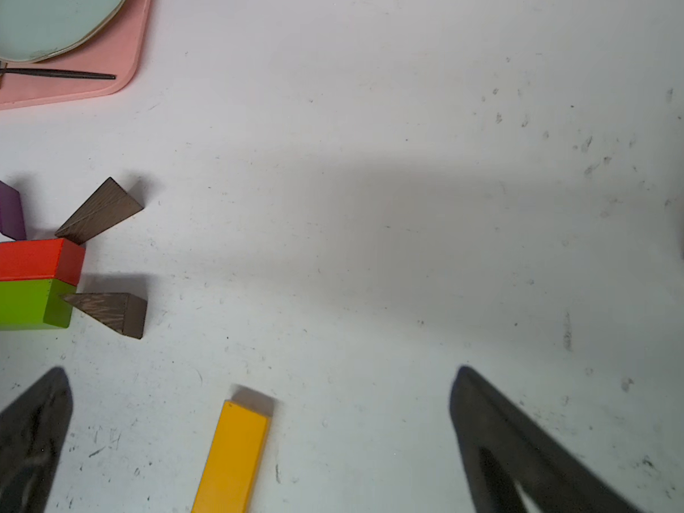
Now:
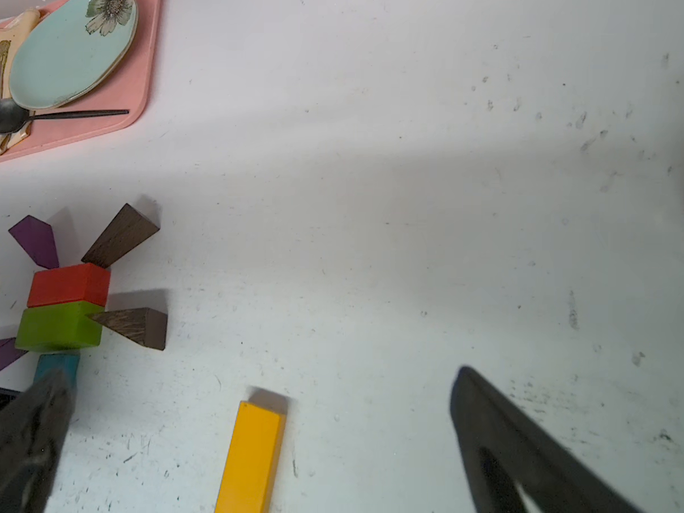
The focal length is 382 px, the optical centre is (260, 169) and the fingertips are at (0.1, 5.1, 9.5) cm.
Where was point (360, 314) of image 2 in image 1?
[355, 318]
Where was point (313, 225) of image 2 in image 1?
[311, 221]
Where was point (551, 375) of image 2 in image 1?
[542, 395]
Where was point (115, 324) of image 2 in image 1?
[90, 308]
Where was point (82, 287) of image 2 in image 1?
[53, 264]
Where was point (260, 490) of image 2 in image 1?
[242, 495]
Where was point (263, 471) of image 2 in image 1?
[246, 475]
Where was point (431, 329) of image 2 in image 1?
[426, 340]
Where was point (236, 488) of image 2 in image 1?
[216, 491]
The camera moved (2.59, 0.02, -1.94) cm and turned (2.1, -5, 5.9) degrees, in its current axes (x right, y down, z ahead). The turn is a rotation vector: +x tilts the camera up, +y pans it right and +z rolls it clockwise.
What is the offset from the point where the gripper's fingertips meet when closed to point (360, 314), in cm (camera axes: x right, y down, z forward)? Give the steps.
Match in image 1: (355, 318)
Lens distortion: small
Without the rotation = (355, 318) rotated by (-2.1, 5, -5.9) degrees = (409, 326)
Disparity in x = 409 - 360 = 49 px
Pixels from centre = 409 - 260 = 149 px
Depth = (focal length * move right - pixels from centre * move ahead) / disparity = (382 * 2.59 - 149 * (-1.94)) / 49 = (989.38 - (-289.06)) / 49 = 1278.44 / 49 = 26.1 cm
Right of the camera ≈ 6.9 cm
Down from the camera ≈ 9.3 cm
From the fingertips = (right, down, depth) - fingertips = (6.9, 9.3, 26.1) - (0.1, 5.1, 9.5) = (6.8, 4.2, 16.6) cm
Between the fingers? no
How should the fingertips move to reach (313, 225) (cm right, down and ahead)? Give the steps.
Match in image 1: (311, 221)
Lens distortion: small
Without the rotation = (311, 221) rotated by (-2.1, 5, -5.9) degrees = (352, 229)
Disparity in x = 352 - 313 = 39 px
Pixels from centre = 352 - 260 = 92 px
Depth = (focal length * move right - pixels from centre * move ahead) / disparity = (382 * 2.59 - 92 * (-1.94)) / 39 = (989.38 - (-178.48)) / 39 = 1167.86 / 39 = 29.9 cm
Right of the camera ≈ 4.2 cm
Down from the camera ≈ 4.1 cm
From the fingertips = (right, down, depth) - fingertips = (4.2, 4.1, 29.9) - (0.1, 5.1, 9.5) = (4.1, -1.0, 20.4) cm
Between the fingers? no
